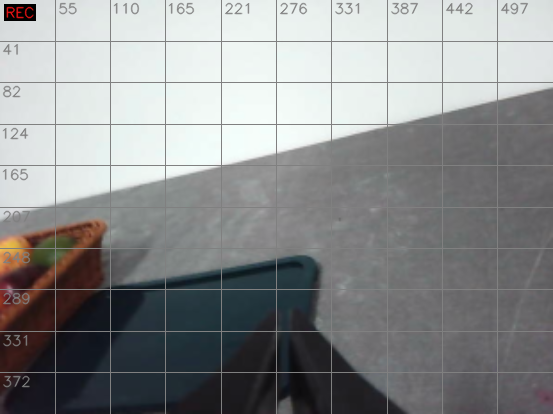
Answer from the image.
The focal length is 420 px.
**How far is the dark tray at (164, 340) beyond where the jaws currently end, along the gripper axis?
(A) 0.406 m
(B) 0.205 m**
B

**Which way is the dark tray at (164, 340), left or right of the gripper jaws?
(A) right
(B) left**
B

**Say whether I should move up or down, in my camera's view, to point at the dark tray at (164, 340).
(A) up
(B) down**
B

